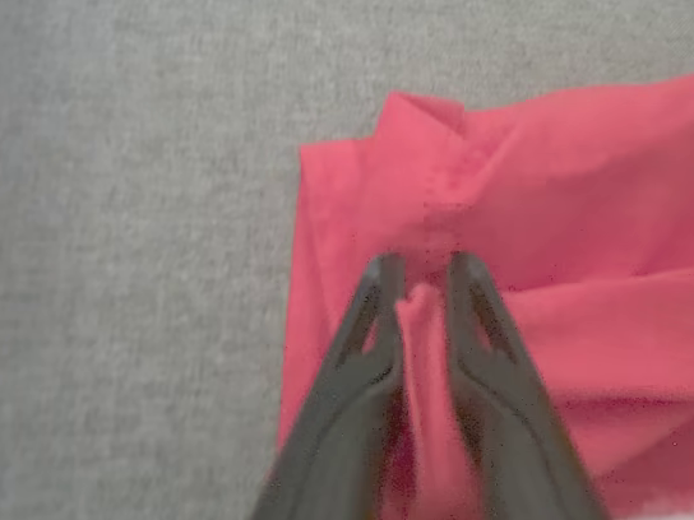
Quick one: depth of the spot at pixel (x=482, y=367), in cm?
Close to 7.8 cm.
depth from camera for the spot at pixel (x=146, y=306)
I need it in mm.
126 mm or so.
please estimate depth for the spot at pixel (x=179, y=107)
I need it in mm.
Close to 147 mm.
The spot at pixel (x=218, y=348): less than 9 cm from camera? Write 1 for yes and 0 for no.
0
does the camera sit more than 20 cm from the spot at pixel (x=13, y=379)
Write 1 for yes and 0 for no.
0
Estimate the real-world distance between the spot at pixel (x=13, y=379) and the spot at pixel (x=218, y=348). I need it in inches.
Best guess: 1.4 in.
